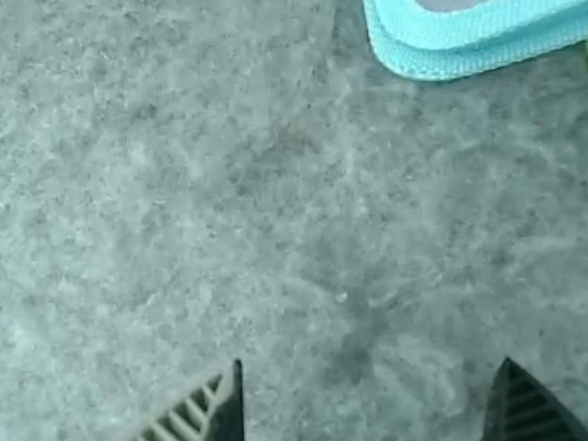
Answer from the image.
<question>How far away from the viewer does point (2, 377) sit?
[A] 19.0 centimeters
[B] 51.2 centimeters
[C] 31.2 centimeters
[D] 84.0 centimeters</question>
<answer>[A] 19.0 centimeters</answer>
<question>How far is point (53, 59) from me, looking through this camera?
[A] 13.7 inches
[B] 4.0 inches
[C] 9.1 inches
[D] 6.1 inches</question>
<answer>[C] 9.1 inches</answer>
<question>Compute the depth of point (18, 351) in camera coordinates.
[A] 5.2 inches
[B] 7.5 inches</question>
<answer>[B] 7.5 inches</answer>
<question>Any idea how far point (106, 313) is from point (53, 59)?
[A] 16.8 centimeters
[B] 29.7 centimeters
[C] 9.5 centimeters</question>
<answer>[C] 9.5 centimeters</answer>
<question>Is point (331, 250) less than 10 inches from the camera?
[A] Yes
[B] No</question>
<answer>[A] Yes</answer>
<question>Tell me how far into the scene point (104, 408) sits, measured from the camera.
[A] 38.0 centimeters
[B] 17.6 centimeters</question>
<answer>[B] 17.6 centimeters</answer>
